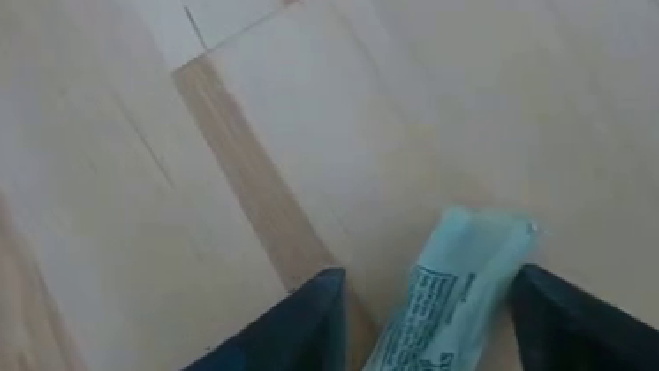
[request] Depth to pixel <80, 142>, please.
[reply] About 12.6 centimetres.
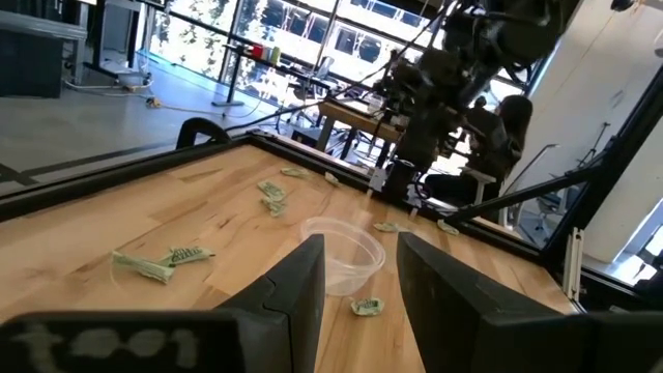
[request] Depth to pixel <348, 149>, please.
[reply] About 338.3 centimetres.
